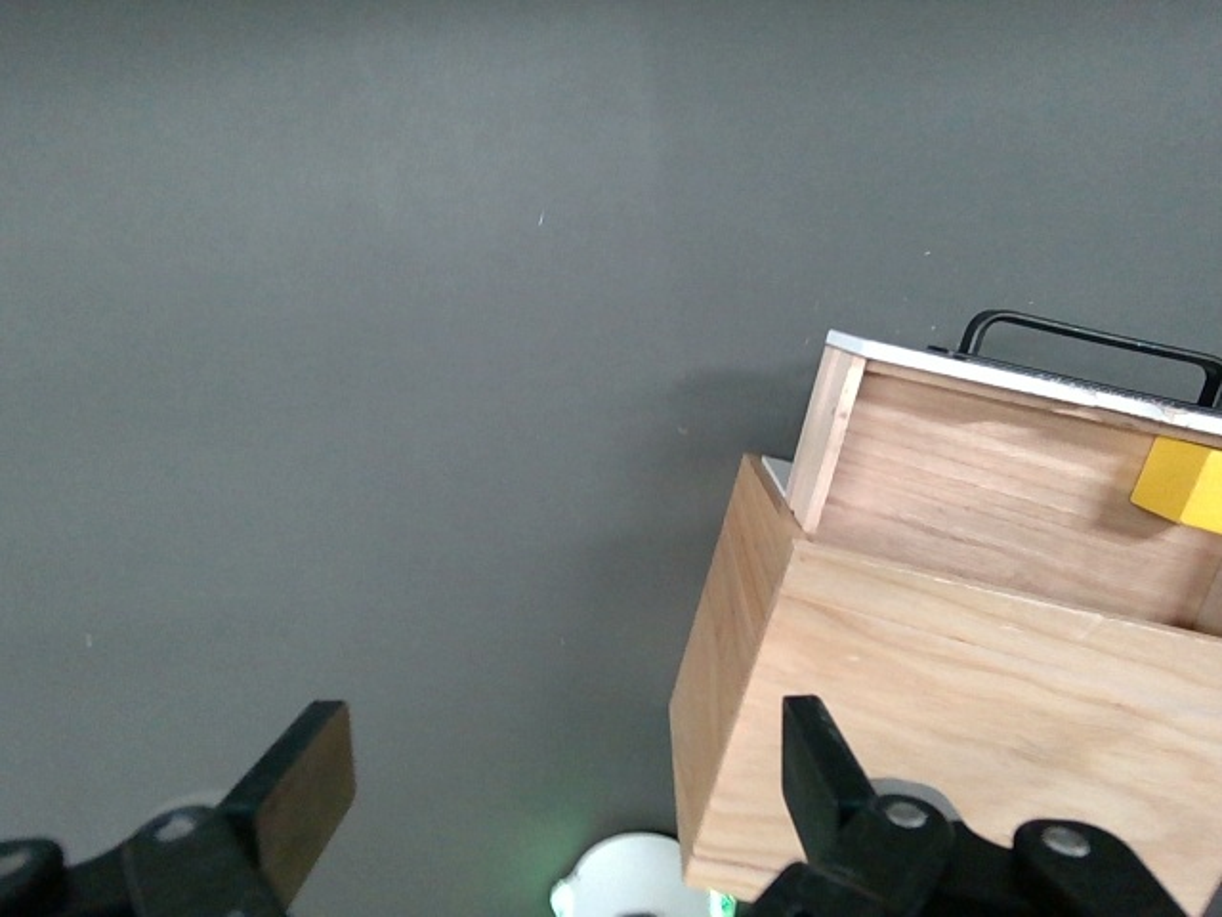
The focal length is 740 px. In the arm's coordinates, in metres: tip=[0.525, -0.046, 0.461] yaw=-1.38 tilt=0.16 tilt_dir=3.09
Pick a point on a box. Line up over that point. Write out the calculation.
Box: at (953, 709)
Spot straight below the gripper: (626, 403)
Gap right in the picture ≈ 0.206 m
Gap up in the picture ≈ -0.159 m
Picture right, in the arm's axes = (cos(yaw), sin(yaw)) = (cos(-1.38), sin(-1.38)) = (0.190, -0.982)
Picture up, in the arm's axes = (-sin(yaw), cos(yaw)) = (0.982, 0.190)
Move = gap right · picture right + gap up · picture up = 0.206 · (0.190, -0.982) + (-0.159) · (0.982, 0.190) = (-0.117, -0.233) m
New position = tip + move = (0.525, -0.046) + (-0.117, -0.233) = (0.408, -0.279) m
Distance to move = √((-0.117)² + (-0.233)²) = 0.261 m
Lined up before the move (within 0.02 m)? 0.261 ≥ 0.02, so no
